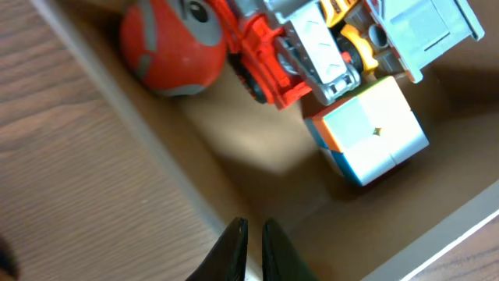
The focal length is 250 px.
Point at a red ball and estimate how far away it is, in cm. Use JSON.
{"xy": [172, 34], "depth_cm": 12.1}
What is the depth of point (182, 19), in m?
0.121
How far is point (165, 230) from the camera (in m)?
0.205
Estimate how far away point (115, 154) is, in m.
0.199
